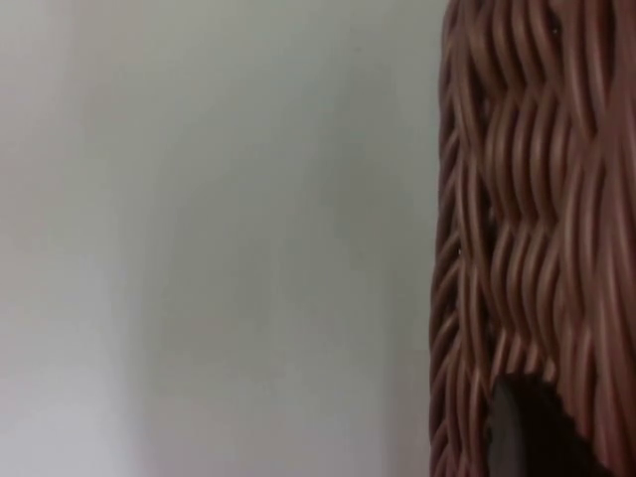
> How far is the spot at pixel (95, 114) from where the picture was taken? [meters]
It's 0.184 meters away.
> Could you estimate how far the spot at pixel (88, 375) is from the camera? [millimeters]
Somewhere near 182 millimeters.
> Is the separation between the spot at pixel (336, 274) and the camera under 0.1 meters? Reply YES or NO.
NO
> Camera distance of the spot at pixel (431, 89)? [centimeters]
About 24.4 centimeters.
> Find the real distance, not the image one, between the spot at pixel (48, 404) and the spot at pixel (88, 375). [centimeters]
I'd say 1.3 centimeters.
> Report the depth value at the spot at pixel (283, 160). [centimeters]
Maybe 21.8 centimeters.
